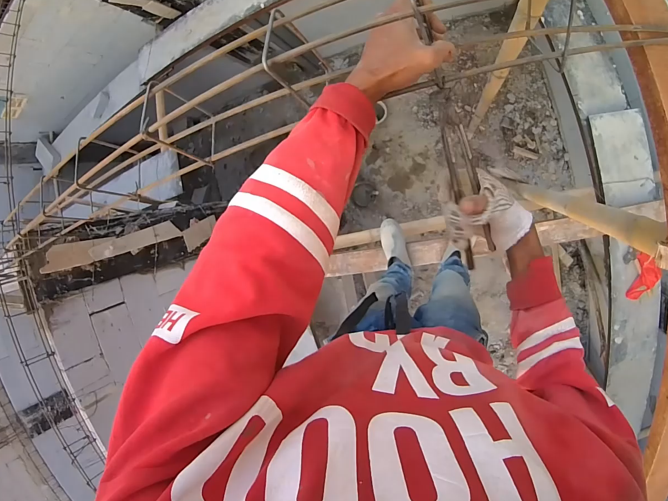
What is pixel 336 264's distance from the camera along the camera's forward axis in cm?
159.7

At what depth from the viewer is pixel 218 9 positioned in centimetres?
151.8

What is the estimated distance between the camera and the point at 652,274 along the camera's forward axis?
1.03 metres

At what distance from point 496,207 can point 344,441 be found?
32.0cm

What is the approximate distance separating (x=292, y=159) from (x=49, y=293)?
127.3 cm

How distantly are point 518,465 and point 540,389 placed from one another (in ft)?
0.67

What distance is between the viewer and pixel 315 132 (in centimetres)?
30.6

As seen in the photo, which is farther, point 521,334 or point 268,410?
point 521,334

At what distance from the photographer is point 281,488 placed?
0.18 m

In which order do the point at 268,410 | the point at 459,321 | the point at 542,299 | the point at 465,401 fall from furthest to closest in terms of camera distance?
the point at 459,321, the point at 542,299, the point at 465,401, the point at 268,410

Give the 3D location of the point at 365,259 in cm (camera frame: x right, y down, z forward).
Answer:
(14.1, 3.9, 152.0)

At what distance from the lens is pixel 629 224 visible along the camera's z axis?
44.7cm

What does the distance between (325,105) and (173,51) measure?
1.97 metres

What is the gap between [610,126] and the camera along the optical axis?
1.05m

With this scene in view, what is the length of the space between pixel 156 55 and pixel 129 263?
136.5cm

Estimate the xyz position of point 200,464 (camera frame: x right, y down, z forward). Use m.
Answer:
(-0.089, 0.142, 0.180)

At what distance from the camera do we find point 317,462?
20.5 centimetres

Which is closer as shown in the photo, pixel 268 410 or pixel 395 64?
pixel 268 410

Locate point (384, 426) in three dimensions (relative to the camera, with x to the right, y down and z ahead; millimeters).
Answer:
(41, 150, 260)

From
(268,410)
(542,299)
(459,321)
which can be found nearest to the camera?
(268,410)

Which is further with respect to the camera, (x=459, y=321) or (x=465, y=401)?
(x=459, y=321)

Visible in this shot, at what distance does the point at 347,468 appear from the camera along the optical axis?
0.21m

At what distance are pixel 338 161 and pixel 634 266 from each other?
5.123 feet
